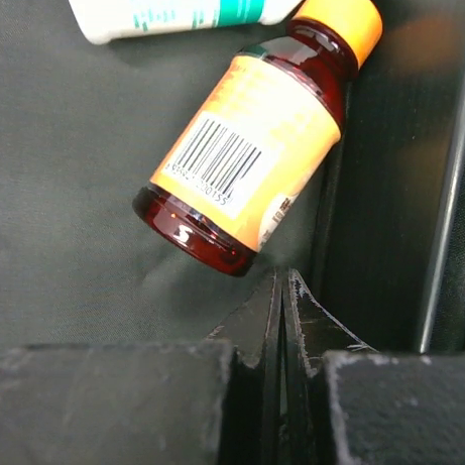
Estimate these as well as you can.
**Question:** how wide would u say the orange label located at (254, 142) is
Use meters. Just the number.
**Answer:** 0.039

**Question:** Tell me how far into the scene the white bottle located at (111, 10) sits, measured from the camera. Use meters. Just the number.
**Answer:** 0.107

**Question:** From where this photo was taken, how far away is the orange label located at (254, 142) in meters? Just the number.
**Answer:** 0.114

